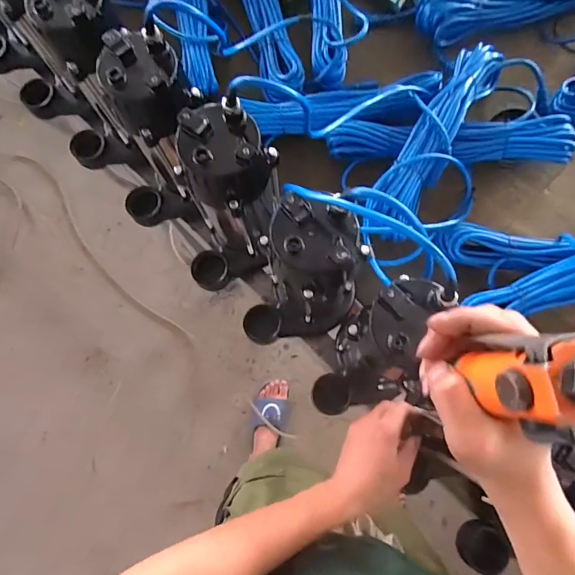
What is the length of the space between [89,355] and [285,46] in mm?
1223

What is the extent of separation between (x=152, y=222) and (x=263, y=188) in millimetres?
241

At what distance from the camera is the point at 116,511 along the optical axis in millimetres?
1304

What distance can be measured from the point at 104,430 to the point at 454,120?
128.9cm

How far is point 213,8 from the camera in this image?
0.746 m

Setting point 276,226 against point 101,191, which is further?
point 101,191

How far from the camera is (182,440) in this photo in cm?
135.3

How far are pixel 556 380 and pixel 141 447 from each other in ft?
4.559

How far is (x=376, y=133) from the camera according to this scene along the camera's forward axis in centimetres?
62.7

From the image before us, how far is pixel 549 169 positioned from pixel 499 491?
1.942ft

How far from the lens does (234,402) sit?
4.495 feet

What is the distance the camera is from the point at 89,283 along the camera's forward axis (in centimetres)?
157.0

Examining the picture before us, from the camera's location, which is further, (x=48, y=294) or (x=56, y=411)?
(x=48, y=294)

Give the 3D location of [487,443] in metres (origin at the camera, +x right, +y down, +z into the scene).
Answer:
(0.112, 0.087, 0.217)

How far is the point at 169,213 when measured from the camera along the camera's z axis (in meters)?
0.627

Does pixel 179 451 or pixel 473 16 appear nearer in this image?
pixel 473 16

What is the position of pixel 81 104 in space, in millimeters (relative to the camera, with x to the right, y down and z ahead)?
(-339, -301, 685)

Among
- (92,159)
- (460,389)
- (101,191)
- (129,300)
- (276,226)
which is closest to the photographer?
(460,389)

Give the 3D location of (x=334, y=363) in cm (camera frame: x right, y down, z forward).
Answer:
(7.0, 11.1, 58.0)

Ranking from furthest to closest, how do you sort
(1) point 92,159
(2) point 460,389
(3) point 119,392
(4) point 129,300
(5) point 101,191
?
(4) point 129,300 > (5) point 101,191 > (3) point 119,392 > (1) point 92,159 > (2) point 460,389

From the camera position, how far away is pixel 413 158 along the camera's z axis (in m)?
0.565

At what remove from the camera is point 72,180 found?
142.7 cm

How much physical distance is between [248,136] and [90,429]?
1.178m
